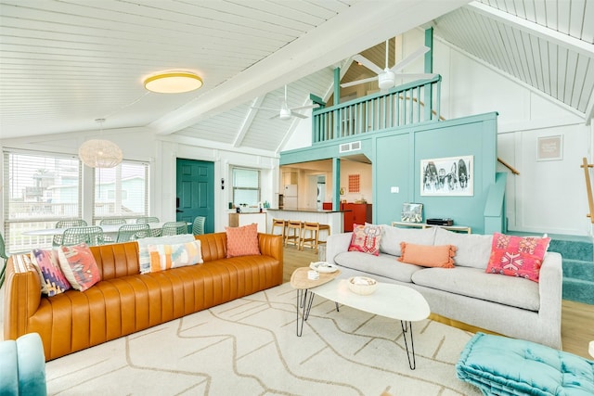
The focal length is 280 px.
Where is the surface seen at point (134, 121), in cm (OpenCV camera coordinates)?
(-297, -140, 503)

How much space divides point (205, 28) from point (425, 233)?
3.17 meters

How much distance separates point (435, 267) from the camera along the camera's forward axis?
298 cm

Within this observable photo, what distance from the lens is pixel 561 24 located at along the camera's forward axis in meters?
2.74

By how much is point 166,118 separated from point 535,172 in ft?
23.1

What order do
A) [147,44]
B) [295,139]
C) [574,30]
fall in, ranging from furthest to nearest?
1. [295,139]
2. [574,30]
3. [147,44]

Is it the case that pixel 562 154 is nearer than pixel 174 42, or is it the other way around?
pixel 174 42

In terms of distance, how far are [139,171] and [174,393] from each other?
5.20 m

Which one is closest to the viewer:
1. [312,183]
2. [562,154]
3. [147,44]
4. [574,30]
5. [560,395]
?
[560,395]

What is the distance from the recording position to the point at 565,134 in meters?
4.89

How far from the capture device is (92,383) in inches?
71.1

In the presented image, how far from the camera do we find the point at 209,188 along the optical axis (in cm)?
708

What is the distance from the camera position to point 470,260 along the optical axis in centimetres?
298

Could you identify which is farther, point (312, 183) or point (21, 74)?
point (312, 183)

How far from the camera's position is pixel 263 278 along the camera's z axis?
349cm

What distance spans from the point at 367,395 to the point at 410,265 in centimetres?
173

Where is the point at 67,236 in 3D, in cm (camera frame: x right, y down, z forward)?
(-302, 50, 363)

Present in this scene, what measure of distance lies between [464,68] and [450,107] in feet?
2.75

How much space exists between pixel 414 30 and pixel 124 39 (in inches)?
278

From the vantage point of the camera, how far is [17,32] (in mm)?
1670

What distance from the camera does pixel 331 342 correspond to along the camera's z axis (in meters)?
2.29

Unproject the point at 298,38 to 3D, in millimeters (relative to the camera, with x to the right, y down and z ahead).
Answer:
(13, -1463, 2529)
